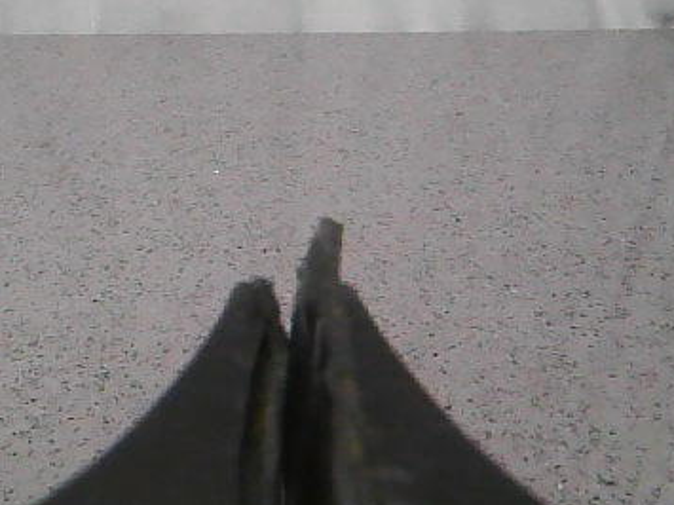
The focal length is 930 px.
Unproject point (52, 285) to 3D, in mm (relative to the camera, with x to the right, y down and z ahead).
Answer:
(-140, 16, 458)

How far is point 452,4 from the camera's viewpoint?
79.6 centimetres

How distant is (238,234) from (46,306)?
108 mm

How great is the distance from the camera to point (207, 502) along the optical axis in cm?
7.1

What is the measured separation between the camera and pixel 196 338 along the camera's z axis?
0.43 m

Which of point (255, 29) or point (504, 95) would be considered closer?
point (504, 95)

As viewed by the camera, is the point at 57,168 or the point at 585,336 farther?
the point at 57,168

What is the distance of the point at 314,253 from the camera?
0.505 ft

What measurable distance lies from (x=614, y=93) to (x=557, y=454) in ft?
1.26

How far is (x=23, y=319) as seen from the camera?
0.43 metres

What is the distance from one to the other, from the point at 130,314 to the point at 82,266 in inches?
2.08

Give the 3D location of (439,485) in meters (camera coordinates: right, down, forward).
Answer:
(0.008, 0.018, 0.078)

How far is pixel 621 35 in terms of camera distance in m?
0.79

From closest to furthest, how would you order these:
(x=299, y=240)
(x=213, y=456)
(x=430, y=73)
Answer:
(x=213, y=456), (x=299, y=240), (x=430, y=73)

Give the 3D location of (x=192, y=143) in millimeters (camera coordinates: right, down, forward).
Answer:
(-94, -71, 602)

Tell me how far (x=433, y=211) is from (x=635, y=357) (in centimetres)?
14.8

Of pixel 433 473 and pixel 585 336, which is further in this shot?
pixel 585 336

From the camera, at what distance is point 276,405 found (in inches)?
4.16

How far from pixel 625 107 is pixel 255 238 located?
0.30m

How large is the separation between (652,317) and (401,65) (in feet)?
1.16

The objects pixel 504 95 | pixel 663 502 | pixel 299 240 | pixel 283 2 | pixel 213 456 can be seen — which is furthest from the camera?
pixel 283 2

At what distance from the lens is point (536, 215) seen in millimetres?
517

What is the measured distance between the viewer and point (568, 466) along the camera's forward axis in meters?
0.35
